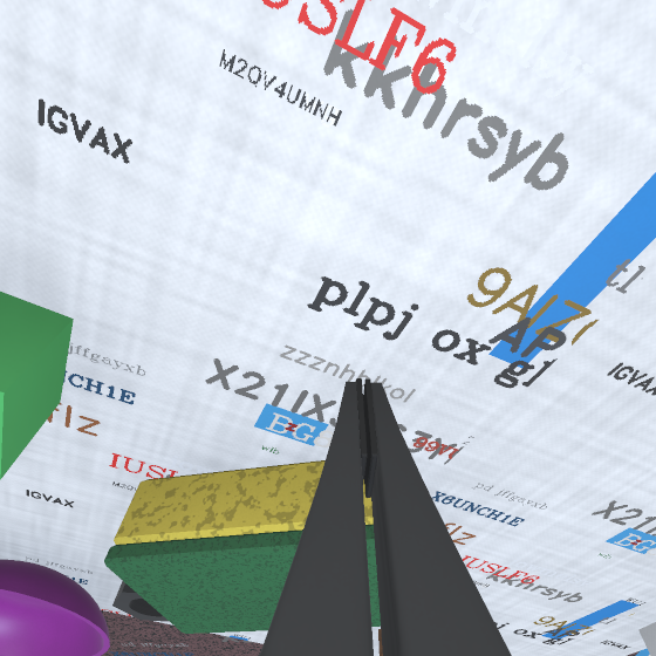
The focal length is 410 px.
how far is pixel (518, 28) from the bowl located at (43, 621) in real life
13.4 in
Need to know the nearer one: the sponge located at (221, 545) or the bowl located at (43, 621).
the sponge
Which lies at a shorter distance from the camera: pixel (445, 303) or pixel (518, 28)?
pixel (518, 28)
Checking: how far is pixel (150, 327) from my camera right now?
4.6 in
